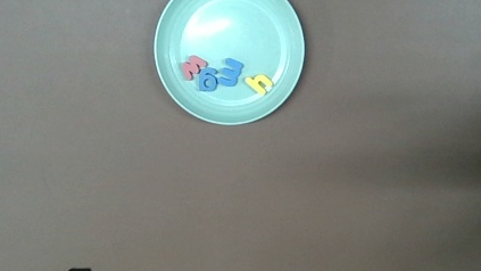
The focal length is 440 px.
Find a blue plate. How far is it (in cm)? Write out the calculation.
Location: (229, 40)
Endpoints: (155, 48), (304, 48)
Span in the image = 304 − 155 = 149 px
Physical span ≈ 19.8 cm
Depth = focal length × physical span / span in the image = 440 × 19.8 / 149 = 58.5 cm
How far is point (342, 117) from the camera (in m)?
0.62
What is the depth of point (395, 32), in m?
0.60
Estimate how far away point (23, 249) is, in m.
0.68
